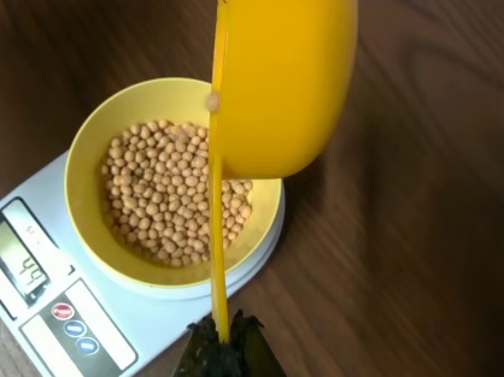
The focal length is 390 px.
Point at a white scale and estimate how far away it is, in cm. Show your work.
Position in the image: (92, 324)
Edges: (12, 191), (150, 361)
Size in pixels = √((150 − 12)² + (361 − 191)²) = 219 px
Physical size ≈ 15.2 cm
Distance from the camera = focal length × physical size / size in pixels = 390 × 15.2 / 219 = 27.1 cm
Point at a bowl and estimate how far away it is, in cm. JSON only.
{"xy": [164, 98], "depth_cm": 23.6}
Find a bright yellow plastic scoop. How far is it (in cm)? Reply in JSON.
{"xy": [285, 40], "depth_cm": 8.9}
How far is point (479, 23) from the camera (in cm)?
33.3
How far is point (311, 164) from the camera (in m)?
0.307
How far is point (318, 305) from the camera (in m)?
0.289
